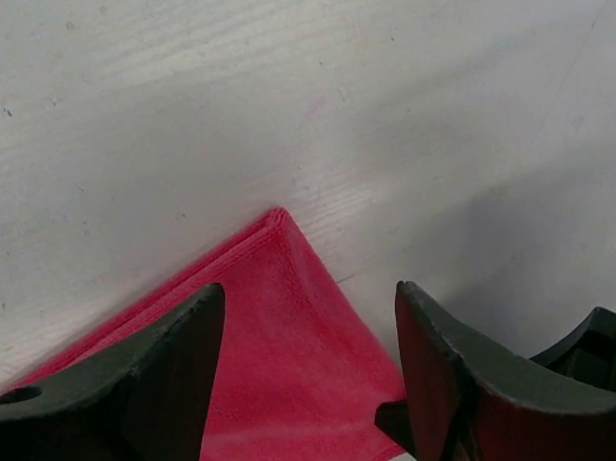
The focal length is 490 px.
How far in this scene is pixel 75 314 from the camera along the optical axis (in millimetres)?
214

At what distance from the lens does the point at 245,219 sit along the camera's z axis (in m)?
0.221

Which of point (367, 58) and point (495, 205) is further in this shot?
point (495, 205)

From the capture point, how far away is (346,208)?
0.756 ft

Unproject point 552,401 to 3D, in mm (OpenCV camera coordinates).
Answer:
(32, 22, 62)

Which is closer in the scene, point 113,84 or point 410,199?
point 113,84

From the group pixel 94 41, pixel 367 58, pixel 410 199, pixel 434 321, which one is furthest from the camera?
pixel 410 199

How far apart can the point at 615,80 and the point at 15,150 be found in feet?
0.947

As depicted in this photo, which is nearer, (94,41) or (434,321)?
(434,321)

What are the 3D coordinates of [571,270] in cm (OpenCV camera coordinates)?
(15.2, 2.3, 27.2)

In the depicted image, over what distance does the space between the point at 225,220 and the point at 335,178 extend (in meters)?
0.053

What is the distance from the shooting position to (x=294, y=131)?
8.49 inches

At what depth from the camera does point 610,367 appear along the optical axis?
173 millimetres

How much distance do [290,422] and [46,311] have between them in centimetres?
11.8

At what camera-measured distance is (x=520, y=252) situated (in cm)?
26.1

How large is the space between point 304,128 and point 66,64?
9.7cm

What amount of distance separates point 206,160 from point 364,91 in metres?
0.077

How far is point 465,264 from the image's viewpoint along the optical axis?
254 millimetres

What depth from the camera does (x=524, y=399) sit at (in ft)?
0.210

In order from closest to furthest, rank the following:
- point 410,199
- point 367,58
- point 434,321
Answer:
point 434,321
point 367,58
point 410,199

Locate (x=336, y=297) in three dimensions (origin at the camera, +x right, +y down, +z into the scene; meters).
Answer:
(0.013, 0.031, 0.225)

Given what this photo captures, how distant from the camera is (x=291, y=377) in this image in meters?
0.226

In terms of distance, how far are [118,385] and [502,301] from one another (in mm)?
233
